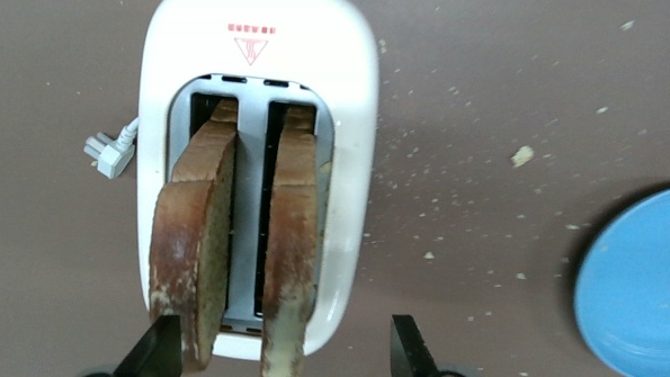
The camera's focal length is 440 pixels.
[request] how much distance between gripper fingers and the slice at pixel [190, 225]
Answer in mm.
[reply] About 54 mm.
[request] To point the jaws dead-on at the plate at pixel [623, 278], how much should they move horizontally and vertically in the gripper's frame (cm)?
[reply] Right 29.4 cm, down 6.1 cm.
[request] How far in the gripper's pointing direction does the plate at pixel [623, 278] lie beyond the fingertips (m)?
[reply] About 0.228 m.
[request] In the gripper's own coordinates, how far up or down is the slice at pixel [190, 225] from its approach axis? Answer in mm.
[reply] Up 38 mm.
